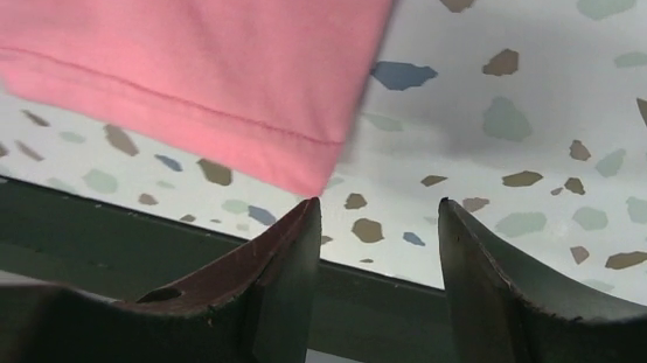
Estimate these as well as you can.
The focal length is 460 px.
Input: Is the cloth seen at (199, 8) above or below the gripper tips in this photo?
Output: above
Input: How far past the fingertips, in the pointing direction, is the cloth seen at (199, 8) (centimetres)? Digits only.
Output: 3.8
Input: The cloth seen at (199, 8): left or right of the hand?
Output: left
